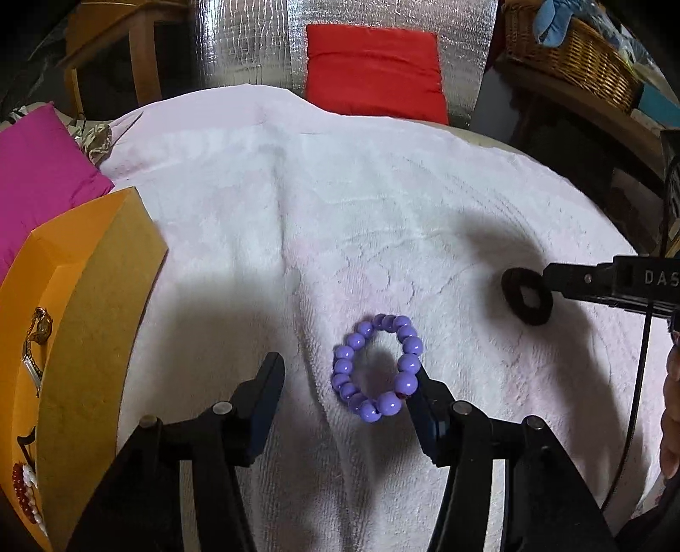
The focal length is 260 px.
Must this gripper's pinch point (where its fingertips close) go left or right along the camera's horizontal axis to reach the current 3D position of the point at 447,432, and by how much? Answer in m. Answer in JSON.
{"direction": "right", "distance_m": 0.036}

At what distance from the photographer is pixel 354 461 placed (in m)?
0.102

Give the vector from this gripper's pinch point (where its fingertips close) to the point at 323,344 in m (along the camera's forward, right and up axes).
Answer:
(0.007, -0.008, 0.007)

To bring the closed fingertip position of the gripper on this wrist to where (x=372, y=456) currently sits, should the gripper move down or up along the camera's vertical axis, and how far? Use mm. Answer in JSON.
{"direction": "down", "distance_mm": 42}

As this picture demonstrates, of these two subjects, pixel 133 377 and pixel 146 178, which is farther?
pixel 146 178

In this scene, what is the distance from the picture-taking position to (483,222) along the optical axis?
0.213 metres

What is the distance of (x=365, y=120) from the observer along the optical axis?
0.398 meters

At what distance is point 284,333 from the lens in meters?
0.142

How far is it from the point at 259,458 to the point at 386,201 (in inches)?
8.44

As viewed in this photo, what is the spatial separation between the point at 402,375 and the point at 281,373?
5.3cm

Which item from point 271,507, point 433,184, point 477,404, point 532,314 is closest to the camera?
point 271,507

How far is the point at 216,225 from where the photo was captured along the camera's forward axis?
198 millimetres

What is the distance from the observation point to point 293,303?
15.3 cm

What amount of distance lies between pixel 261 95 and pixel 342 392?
1.689 ft

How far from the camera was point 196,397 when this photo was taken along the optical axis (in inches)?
4.59

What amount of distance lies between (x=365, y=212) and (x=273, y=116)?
11.32 inches

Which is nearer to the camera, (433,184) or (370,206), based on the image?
(370,206)

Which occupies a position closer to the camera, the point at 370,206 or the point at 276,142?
the point at 370,206

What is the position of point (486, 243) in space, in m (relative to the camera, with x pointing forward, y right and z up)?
(0.194, 0.124, 0.041)

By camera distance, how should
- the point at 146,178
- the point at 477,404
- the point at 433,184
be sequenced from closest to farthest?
the point at 477,404
the point at 433,184
the point at 146,178

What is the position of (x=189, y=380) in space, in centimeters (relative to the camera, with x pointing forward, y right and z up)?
(12.2, -8.3, -4.9)

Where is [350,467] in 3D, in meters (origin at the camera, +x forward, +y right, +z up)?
(0.100, 0.005, -0.081)

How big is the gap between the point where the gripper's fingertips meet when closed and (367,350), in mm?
17

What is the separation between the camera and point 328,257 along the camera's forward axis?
17.5cm

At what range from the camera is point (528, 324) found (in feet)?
0.481

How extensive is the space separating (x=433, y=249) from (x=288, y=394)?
0.458ft
